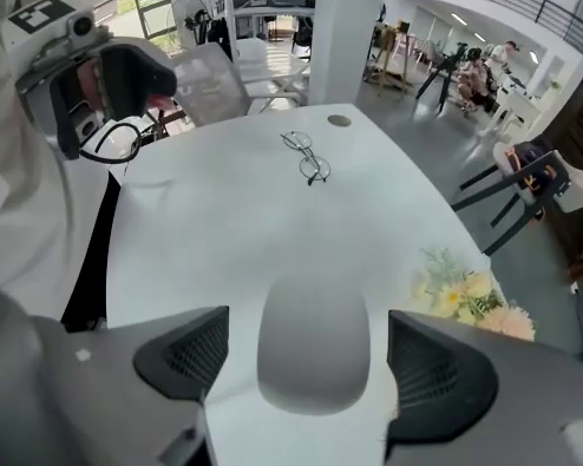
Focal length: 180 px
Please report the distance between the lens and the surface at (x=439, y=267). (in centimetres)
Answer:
21.1
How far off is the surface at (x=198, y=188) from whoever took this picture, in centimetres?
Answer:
27.9
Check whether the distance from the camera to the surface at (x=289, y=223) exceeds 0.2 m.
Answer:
Yes
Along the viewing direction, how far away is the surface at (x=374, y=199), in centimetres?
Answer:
26.8
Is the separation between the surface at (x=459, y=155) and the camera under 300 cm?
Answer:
Yes
